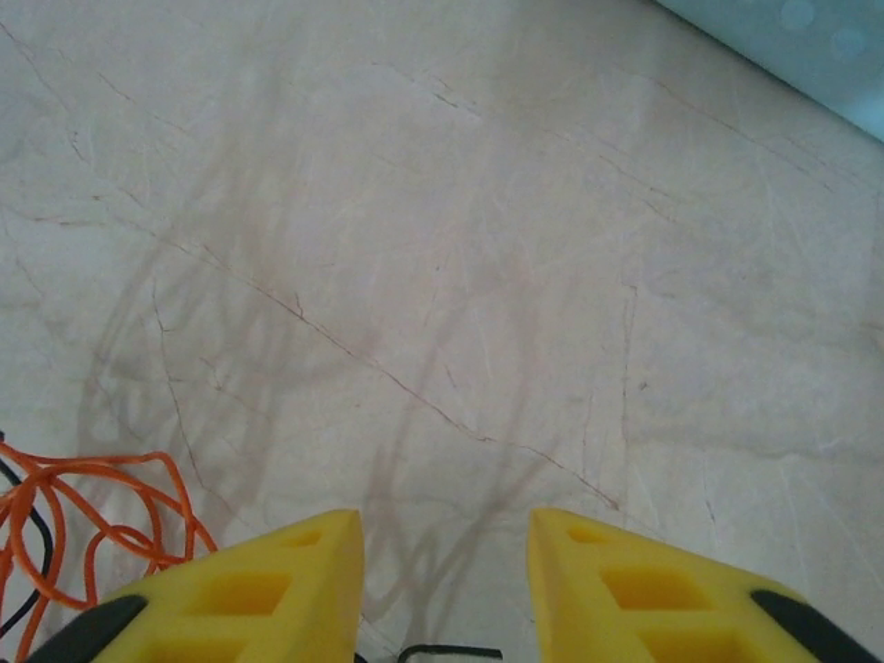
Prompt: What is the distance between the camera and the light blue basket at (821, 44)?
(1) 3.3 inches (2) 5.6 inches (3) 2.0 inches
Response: 2

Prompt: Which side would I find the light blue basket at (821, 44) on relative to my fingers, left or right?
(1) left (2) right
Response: 2

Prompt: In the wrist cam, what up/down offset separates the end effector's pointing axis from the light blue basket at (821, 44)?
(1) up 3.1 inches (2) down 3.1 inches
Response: 1

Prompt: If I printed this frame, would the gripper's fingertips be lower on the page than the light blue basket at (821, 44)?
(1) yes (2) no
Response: 1

